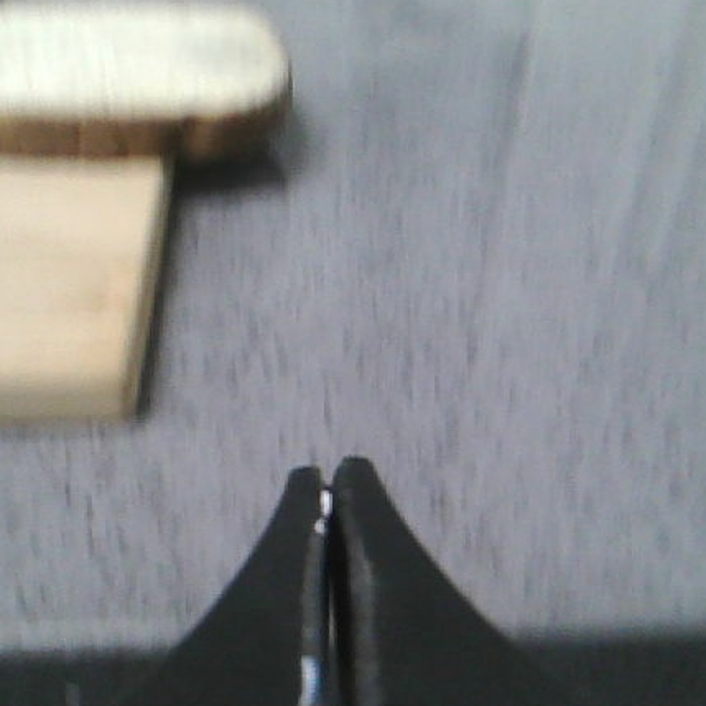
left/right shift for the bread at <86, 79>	left 8.7 cm
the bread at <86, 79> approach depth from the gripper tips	19.4 cm
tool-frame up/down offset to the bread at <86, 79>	up 4.4 cm
